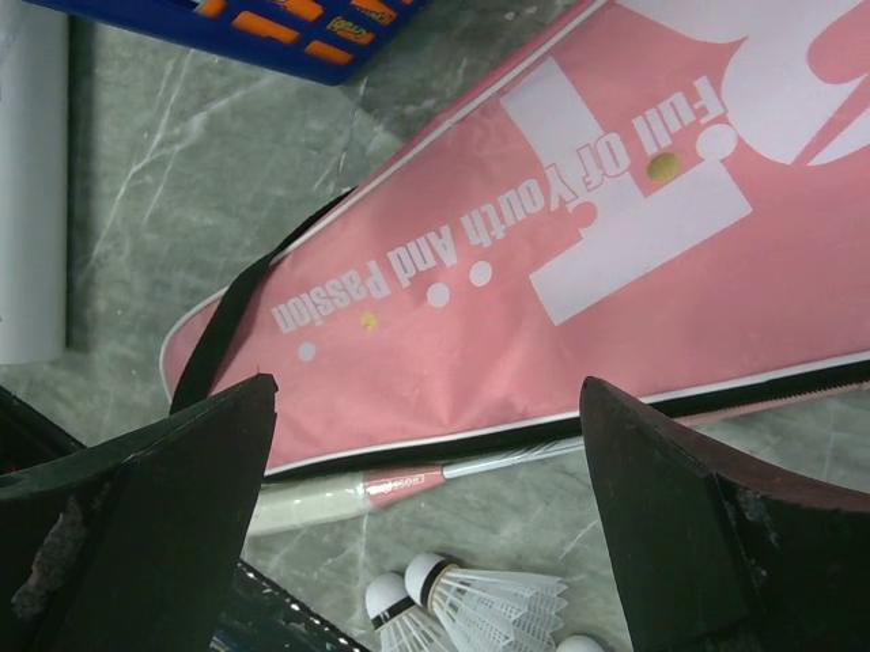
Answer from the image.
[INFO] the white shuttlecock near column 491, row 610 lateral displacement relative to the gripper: right 26 mm
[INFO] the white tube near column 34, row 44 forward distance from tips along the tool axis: 270 mm
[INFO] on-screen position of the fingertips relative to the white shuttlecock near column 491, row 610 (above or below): above
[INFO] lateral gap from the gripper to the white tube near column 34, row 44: left 260 mm
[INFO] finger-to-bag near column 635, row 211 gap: 116 mm
